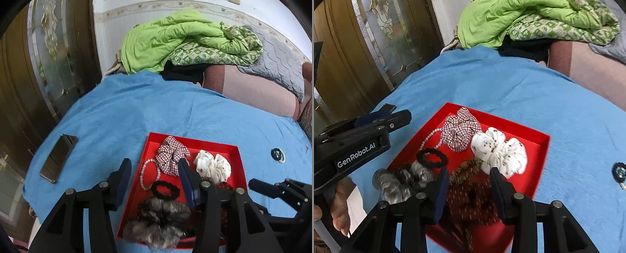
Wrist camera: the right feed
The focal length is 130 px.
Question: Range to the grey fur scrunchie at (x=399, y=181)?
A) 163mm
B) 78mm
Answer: A

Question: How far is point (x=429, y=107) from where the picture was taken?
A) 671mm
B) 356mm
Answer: B

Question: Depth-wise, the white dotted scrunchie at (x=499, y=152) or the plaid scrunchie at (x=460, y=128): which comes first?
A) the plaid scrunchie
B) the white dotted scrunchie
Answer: B

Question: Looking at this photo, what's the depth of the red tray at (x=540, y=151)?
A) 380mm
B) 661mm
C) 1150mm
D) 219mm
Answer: D

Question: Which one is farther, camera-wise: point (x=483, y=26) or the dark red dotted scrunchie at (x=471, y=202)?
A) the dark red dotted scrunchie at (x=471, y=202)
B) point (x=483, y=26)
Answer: B

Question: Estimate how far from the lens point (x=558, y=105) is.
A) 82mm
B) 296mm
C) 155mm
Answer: B

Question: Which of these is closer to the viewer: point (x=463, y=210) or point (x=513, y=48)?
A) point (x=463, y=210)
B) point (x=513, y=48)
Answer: A

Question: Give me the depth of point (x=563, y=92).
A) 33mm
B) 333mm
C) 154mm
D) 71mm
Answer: B

